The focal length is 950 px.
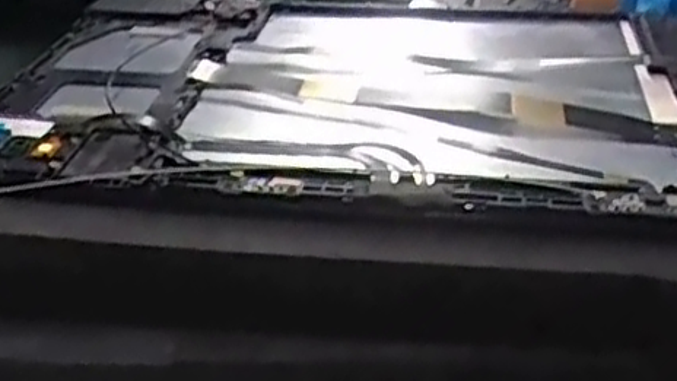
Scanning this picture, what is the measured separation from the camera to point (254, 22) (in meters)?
0.346

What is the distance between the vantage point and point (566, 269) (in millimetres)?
214

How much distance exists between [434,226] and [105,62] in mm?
140

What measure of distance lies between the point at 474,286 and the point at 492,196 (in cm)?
2.4

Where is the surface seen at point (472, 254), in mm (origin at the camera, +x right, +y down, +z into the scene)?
(31, 15, 218)

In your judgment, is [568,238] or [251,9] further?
[251,9]

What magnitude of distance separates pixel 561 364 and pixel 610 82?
104 mm

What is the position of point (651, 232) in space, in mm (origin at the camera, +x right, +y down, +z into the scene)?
(73, 10, 220)

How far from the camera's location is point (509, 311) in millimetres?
220

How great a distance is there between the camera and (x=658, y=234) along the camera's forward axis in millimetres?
220

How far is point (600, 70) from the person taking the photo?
29.8cm

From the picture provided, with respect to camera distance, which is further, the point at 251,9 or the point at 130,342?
the point at 251,9

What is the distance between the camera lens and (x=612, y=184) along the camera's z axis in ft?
0.760

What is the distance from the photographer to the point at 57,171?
24.3 cm

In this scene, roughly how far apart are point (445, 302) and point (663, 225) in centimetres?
5.4

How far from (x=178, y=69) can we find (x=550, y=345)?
148mm

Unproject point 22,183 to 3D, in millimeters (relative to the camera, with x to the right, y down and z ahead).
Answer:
(-79, -2, 241)

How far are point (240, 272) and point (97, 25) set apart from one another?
15.1 centimetres

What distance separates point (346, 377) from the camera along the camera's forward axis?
226mm

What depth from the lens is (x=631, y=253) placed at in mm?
218

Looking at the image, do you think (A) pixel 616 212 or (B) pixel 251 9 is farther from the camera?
(B) pixel 251 9
